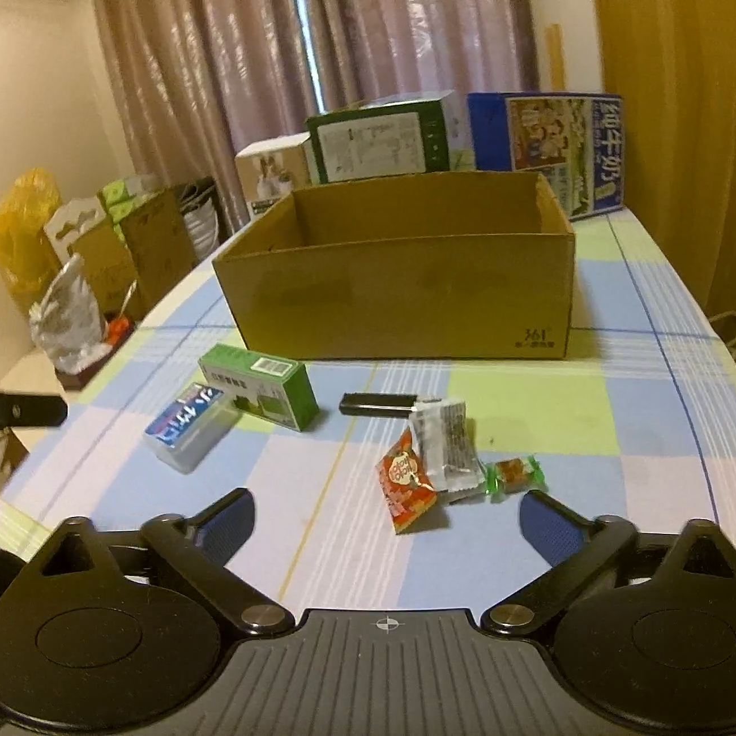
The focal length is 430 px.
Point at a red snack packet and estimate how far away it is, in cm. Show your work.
Location: (405, 487)
Opposite edges: (382, 490), (424, 472)
Size in pixels = sqrt((424 - 382)**2 + (490 - 472)**2) = 46 px
Physical size ~ 3.1 cm
Depth = focal length * physical size / size in pixels = 430 * 3.1 / 46 = 29.0 cm
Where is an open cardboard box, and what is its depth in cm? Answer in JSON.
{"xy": [405, 300], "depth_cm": 37.1}
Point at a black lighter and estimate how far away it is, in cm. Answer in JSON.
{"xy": [380, 405], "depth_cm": 36.4}
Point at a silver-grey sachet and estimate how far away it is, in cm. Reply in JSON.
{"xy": [445, 448], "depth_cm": 29.8}
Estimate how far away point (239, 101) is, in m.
1.345
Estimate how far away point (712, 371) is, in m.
0.335
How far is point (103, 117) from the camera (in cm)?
139.8
